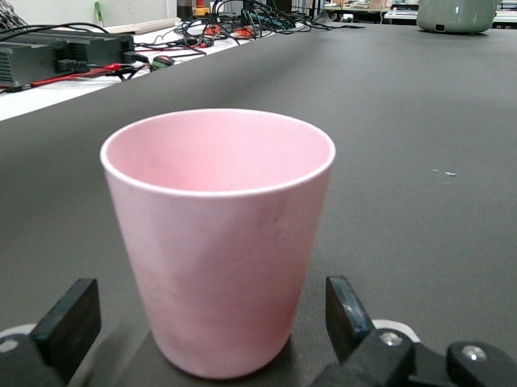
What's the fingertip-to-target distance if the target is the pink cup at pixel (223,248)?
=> 7.0 cm.
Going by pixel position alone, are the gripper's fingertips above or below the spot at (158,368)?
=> Above.
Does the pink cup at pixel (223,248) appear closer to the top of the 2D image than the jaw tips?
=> Yes.
